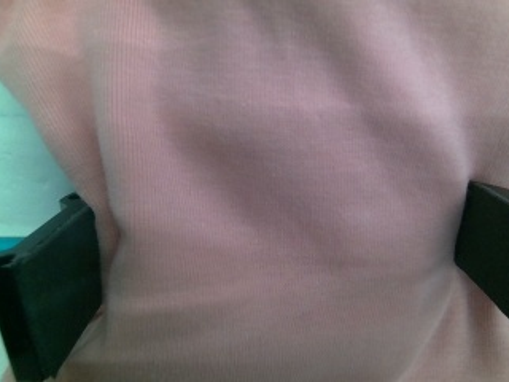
Work out how far the surface at (402, 272) is from the camera's viewpoint. I need it in millimetres. Roughly is fine.
about 89 millimetres

Where along the depth axis is the surface at (135, 14), counting from the camera? I need it in millimetres. Roughly is fine.
about 71 millimetres

Could you work out the distance between the cloth at (281, 160) and the surface at (395, 290)? I need it in millimetres. Roughly is fine.
about 47 millimetres

What's the z-distance of the surface at (395, 290) from the camera? I need it in millimetres. Roughly is fine.
about 90 millimetres

Has the cloth at (281, 160) got more than 30 millimetres of space between it and the camera?
yes

Find the distance between the surface at (438, 212) and the camera. I need it in millimetres. Roughly is fine.
about 86 millimetres

